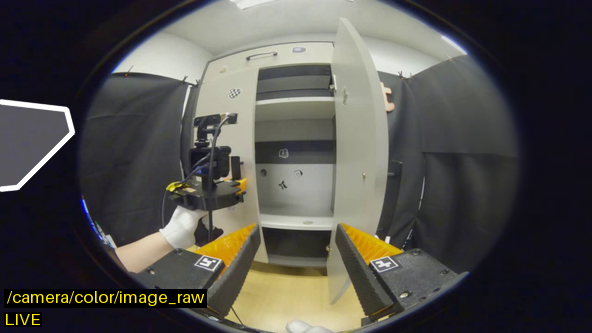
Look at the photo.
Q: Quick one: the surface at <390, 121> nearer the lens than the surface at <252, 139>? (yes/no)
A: no
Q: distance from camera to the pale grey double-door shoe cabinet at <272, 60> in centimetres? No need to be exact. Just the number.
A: 37
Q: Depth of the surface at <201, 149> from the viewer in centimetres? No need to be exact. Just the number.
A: 25
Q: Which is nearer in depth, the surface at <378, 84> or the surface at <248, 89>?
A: surface at <378, 84>
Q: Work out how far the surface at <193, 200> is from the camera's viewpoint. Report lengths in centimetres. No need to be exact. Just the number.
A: 22
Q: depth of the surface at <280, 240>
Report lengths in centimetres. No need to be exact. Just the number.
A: 69
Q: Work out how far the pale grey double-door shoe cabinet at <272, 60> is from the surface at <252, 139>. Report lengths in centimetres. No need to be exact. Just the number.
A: 33
